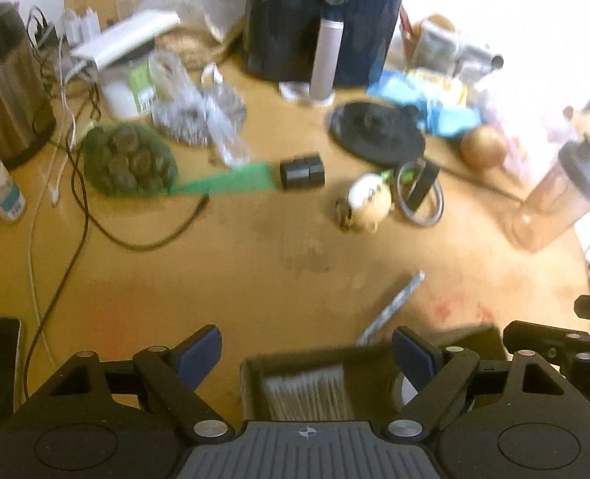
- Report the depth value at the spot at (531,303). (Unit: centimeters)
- about 33.0cm
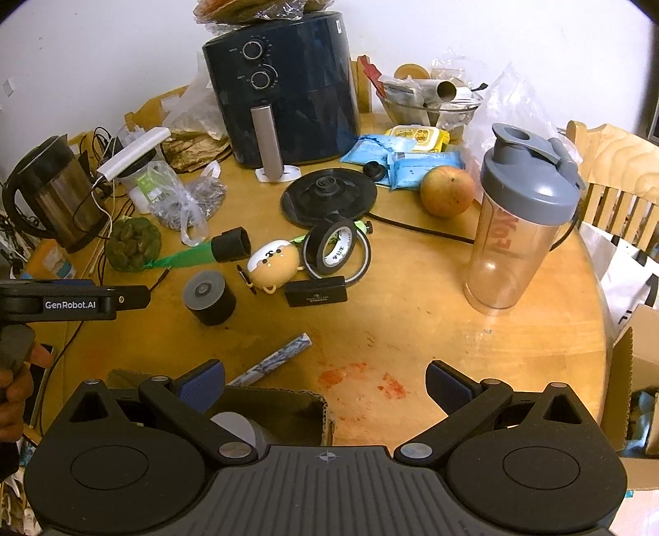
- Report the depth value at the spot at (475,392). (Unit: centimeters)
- about 8.7cm
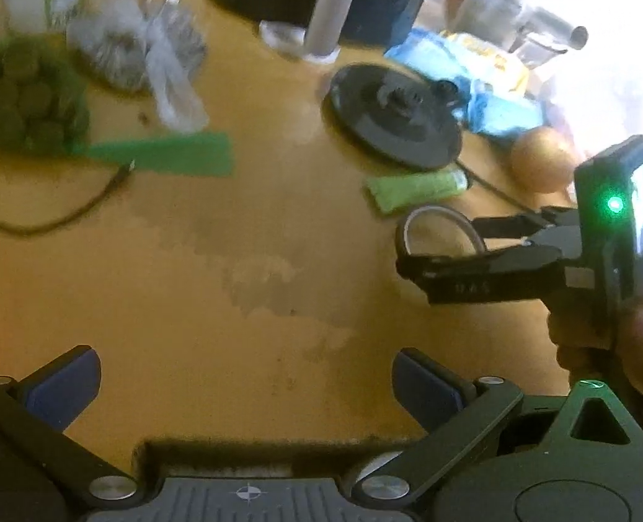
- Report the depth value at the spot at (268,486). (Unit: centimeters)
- about 6.3cm
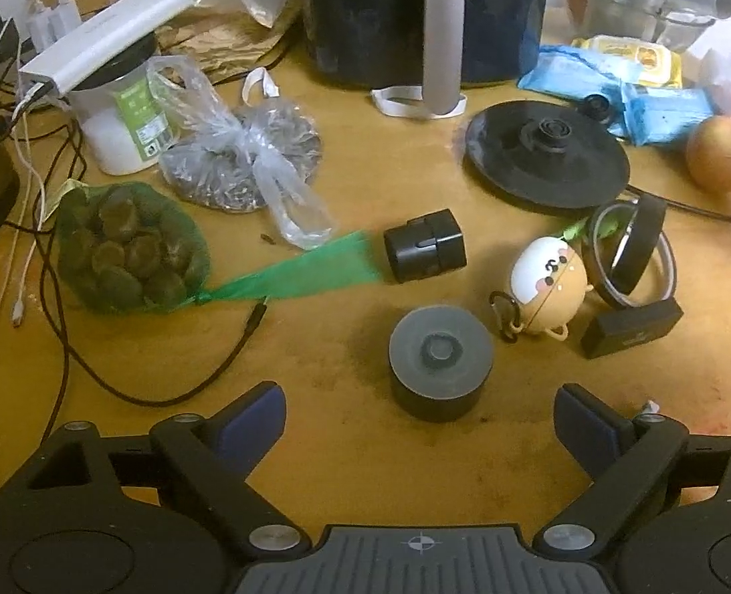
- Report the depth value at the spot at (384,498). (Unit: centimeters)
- about 24.2cm
